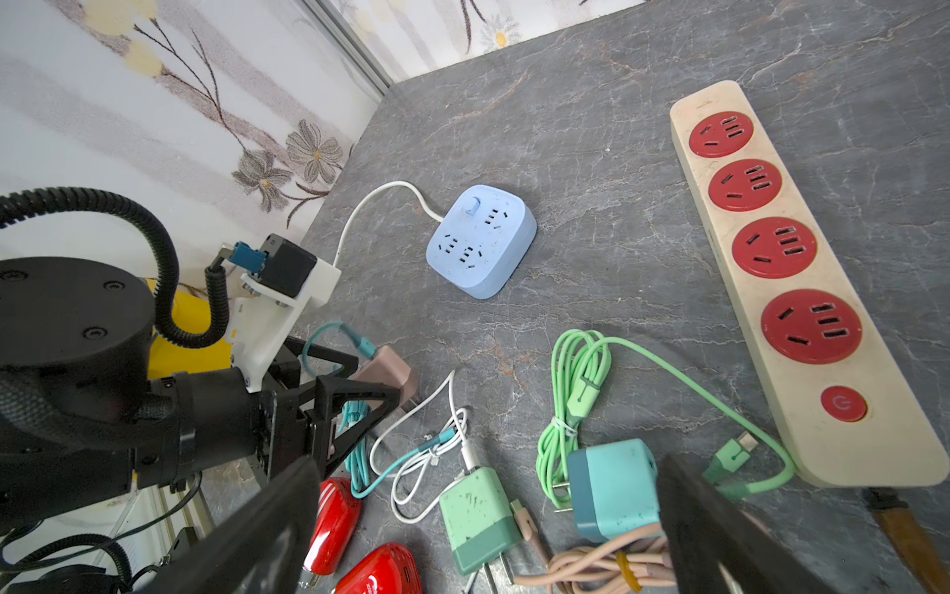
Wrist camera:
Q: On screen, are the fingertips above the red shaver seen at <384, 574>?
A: yes
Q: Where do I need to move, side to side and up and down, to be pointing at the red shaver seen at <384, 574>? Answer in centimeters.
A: left 7.0; down 18.5
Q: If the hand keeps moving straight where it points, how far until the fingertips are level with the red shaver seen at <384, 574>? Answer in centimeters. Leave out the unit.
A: 6.3
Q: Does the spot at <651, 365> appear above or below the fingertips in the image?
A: above
